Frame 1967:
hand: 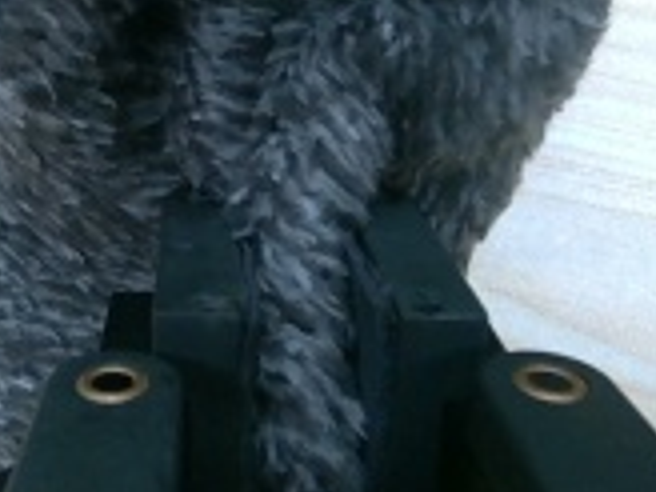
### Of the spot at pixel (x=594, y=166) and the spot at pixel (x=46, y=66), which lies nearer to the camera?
The spot at pixel (x=46, y=66).

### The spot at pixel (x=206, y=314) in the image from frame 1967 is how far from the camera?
7 cm.

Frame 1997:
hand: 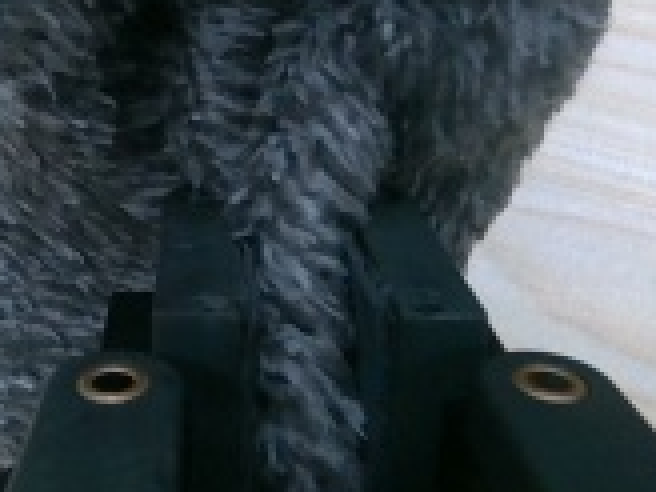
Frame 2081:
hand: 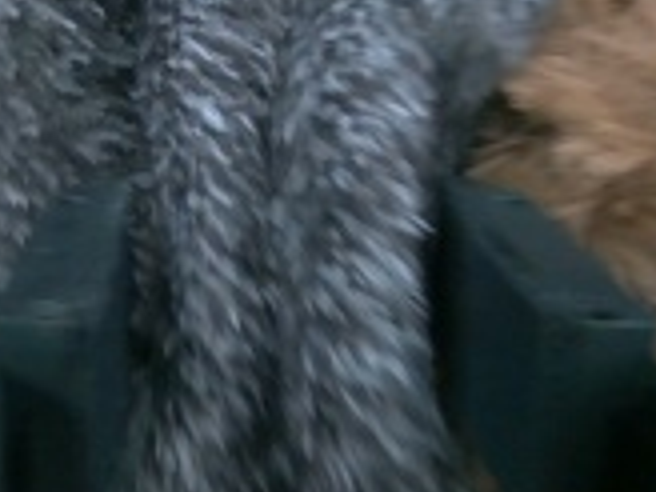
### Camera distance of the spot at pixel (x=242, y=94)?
10 cm.

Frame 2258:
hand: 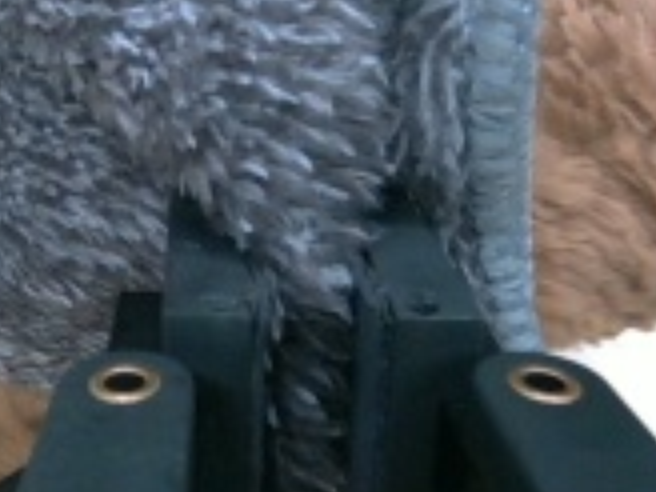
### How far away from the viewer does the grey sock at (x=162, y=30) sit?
9 cm.

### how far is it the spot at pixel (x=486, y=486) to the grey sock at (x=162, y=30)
6 cm.

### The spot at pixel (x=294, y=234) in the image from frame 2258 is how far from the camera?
9 cm.

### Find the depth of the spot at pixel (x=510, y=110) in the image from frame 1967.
9 cm.

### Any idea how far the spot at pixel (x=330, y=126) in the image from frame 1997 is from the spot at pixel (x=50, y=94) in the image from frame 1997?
3 cm.

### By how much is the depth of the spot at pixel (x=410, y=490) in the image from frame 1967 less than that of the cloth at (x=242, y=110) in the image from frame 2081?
2 cm.

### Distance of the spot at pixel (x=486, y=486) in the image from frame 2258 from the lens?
7 cm.

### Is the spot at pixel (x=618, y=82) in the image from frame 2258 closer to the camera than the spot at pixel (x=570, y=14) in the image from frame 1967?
No.

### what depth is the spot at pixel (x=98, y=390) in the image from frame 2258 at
7 cm.

